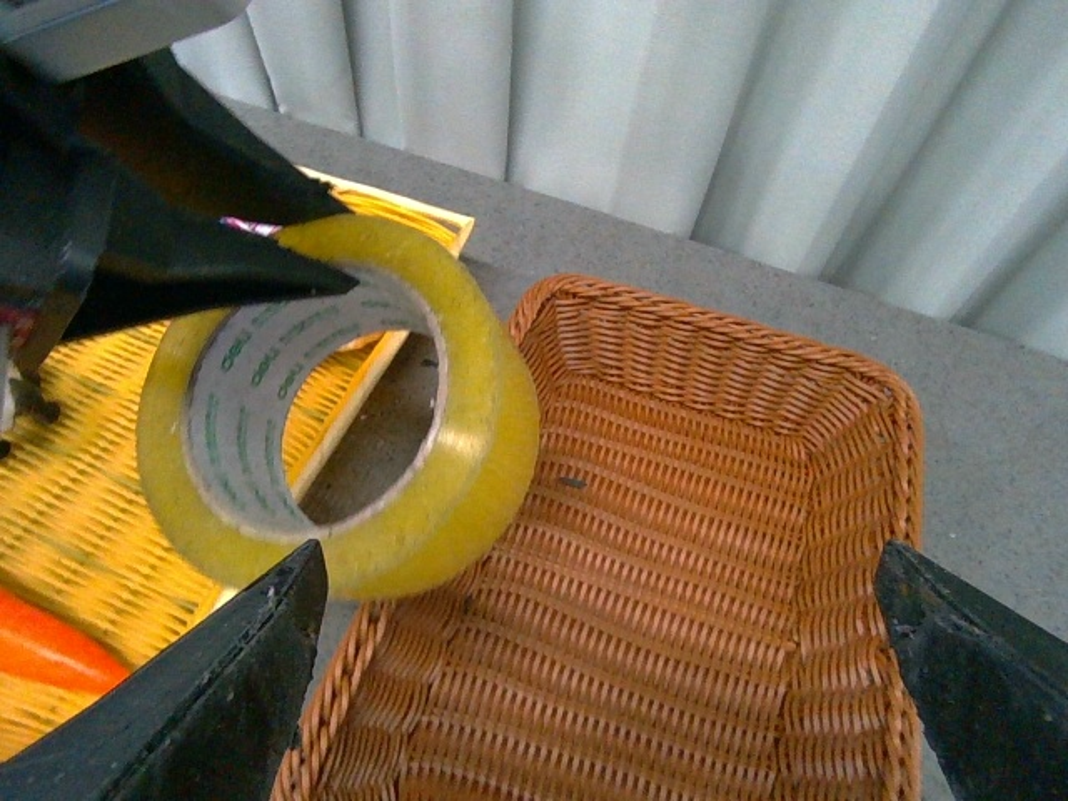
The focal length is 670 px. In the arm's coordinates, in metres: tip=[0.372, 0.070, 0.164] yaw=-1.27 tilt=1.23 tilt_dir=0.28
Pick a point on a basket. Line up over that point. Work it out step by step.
Basket: pixel (670, 634)
Spot straight below the gripper: below the image
Error right in the image ~ 0.082 m
Error up in the image ~ 0.088 m
Image right, in the arm's axes = (cos(yaw), sin(yaw)) = (cos(-1.27), sin(-1.27)) = (0.296, -0.955)
Image up, in the arm's axes = (-sin(yaw), cos(yaw)) = (0.955, 0.296)
Move = error right * image right + error up * image up = 0.082 * (0.296, -0.955) + 0.088 * (0.955, 0.296) = (0.108, -0.052) m
New position = tip + move = (0.372, 0.070) + (0.108, -0.052) = (0.480, 0.018) m
Distance to move = sqrt(0.108**2 + (-0.052)**2) = 0.120 m
Lined up to begin with (within 0.02 m)? 0.120 >= 0.02, so no
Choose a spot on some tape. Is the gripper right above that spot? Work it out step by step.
Tape: pixel (227, 374)
Spot straight below the gripper: below the image
Error right in the image ~ -0.098 m
Error up in the image ~ 0.091 m
Image right, in the arm's axes = (cos(yaw), sin(yaw)) = (cos(-1.27), sin(-1.27)) = (0.296, -0.955)
Image up, in the arm's axes = (-sin(yaw), cos(yaw)) = (0.955, 0.296)
Move = error right * image right + error up * image up = -0.098 * (0.296, -0.955) + 0.091 * (0.955, 0.296) = (0.058, 0.121) m
New position = tip + move = (0.372, 0.070) + (0.058, 0.121) = (0.430, 0.191) m
Distance to move = sqrt(0.058**2 + 0.121**2) = 0.134 m
Lined up (within 0.02 m)? 0.134 >= 0.02, so no
